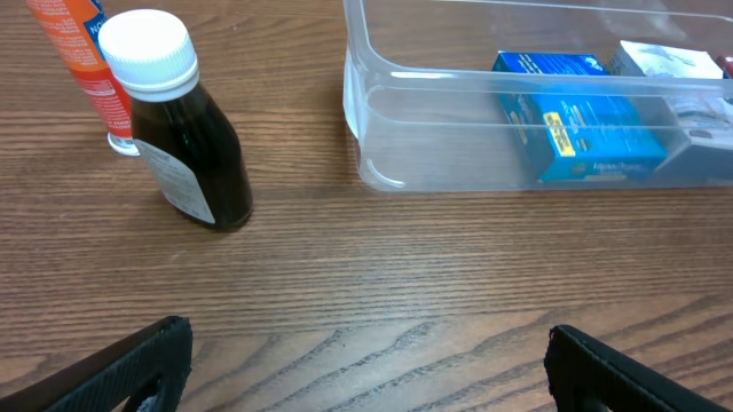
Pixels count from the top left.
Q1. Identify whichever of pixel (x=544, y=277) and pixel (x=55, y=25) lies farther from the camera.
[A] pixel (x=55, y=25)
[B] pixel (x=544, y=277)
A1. B

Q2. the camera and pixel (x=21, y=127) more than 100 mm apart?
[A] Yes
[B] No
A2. A

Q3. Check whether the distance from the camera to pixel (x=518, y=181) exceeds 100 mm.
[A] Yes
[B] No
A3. A

